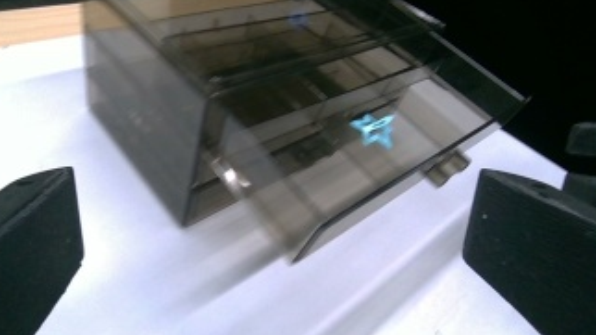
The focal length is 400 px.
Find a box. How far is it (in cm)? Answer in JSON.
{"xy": [160, 115], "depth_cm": 22.3}
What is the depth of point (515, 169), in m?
0.392
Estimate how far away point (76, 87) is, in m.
0.325
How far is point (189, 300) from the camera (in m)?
0.225
